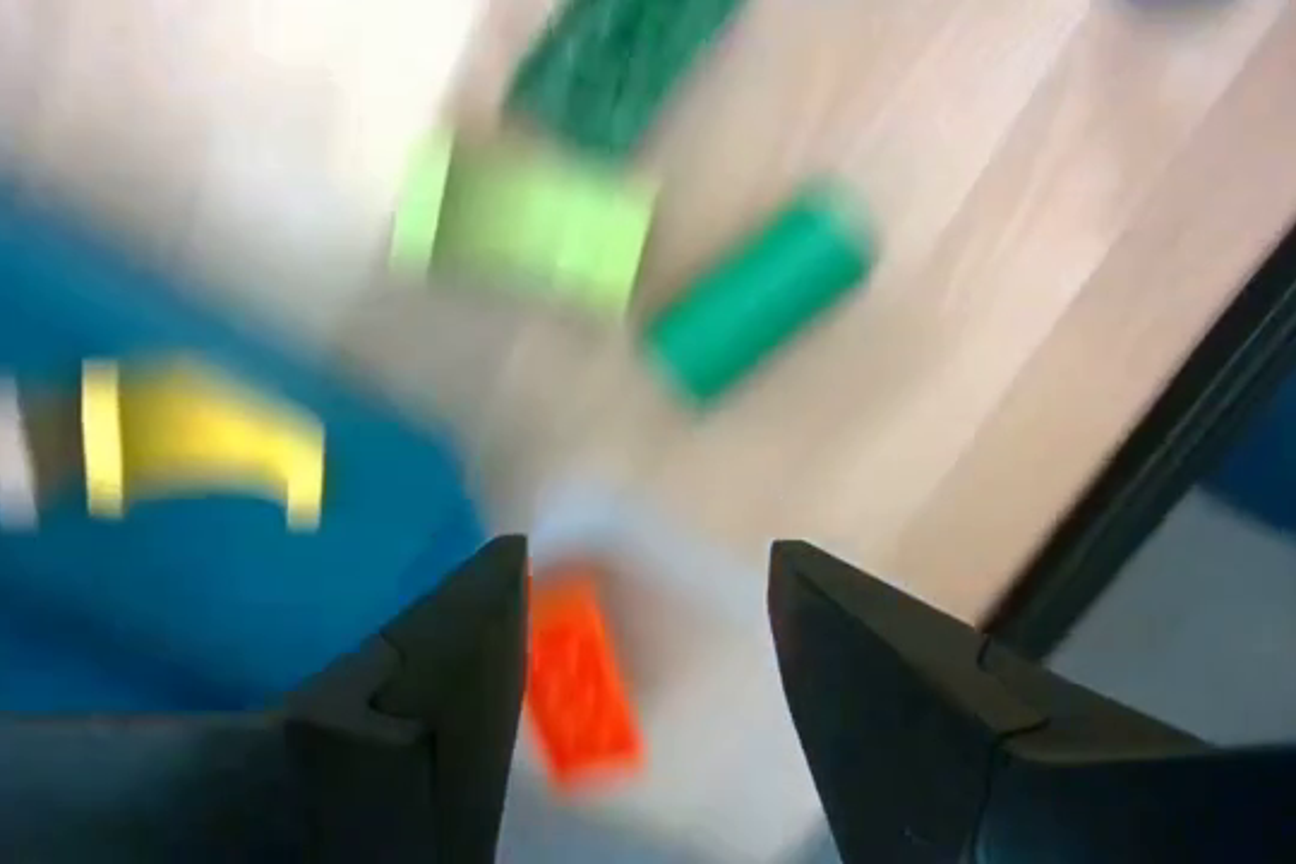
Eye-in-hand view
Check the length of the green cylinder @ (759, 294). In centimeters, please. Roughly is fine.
6 centimeters.
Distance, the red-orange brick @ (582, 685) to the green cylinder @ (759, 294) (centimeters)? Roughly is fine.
13 centimeters.
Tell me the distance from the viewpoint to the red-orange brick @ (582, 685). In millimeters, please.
249 millimeters.
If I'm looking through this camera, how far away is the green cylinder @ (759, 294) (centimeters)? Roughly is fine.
20 centimeters.
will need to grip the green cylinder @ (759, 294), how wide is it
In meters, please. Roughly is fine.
0.03 meters.
